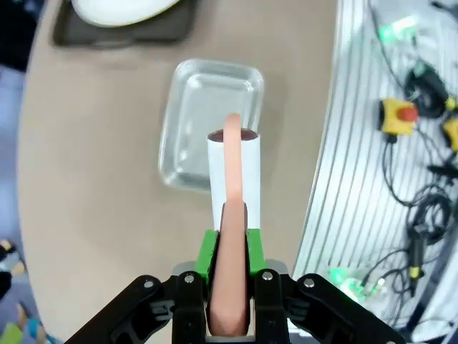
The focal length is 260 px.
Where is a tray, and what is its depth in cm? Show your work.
Location: (209, 89)
Edges: (199, 190), (221, 62)
Size in pixels = √((221 - 199)² + (190 - 62)²) = 130 px
Actual size ≈ 18.7 cm
Distance from the camera = focal length · actual size / size in pixels = 260 · 18.7 / 130 = 37.4 cm
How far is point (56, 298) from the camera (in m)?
0.47
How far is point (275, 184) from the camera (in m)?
0.42
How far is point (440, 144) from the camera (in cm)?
54.4
